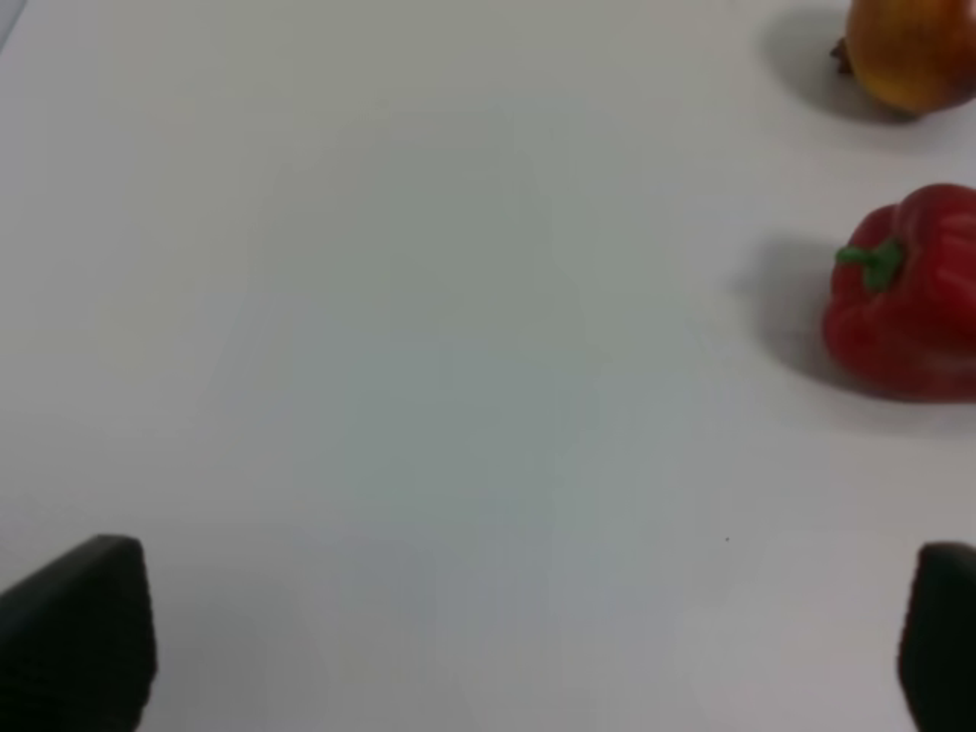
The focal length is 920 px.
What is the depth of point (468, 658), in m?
0.301
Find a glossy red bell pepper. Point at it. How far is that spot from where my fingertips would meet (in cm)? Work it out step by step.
Where the fingertips would meet: pixel (521, 597), depth ~ 12.4 cm
Glossy red bell pepper: pixel (900, 319), depth ~ 30.9 cm
Forward = object depth - fingertip depth = 30.9 - 12.4 = 18.5 cm
Right of the fingertips ~ 13.0 cm
Down from the fingertips ~ -4.7 cm
Total distance = sqrt(forward**2 + right**2 + down**2) = sqrt(18.5**2 + 13.0**2 + (-4.7)**2) = 23.1 cm
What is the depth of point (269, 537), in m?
0.316
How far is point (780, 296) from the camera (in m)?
0.375
